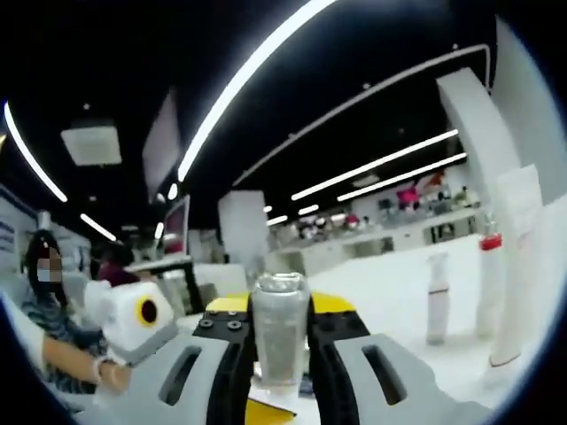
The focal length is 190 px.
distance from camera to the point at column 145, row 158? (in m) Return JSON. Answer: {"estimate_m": 0.907}
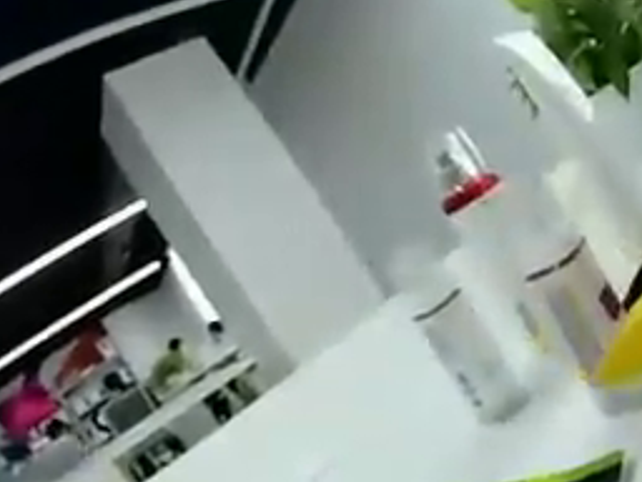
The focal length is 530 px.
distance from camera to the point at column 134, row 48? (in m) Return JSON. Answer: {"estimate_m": 2.855}
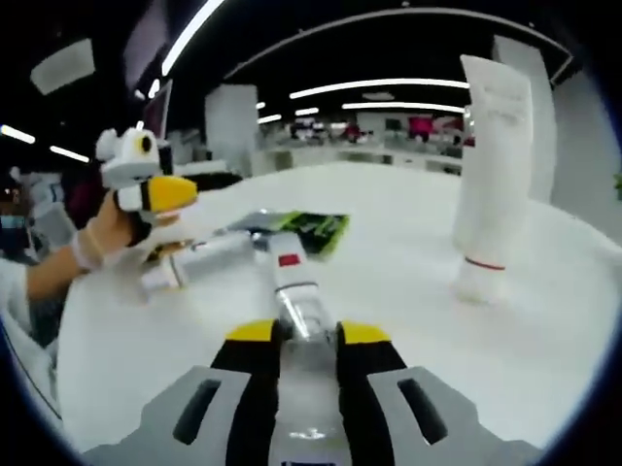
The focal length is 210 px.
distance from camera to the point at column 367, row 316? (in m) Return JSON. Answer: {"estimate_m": 0.131}
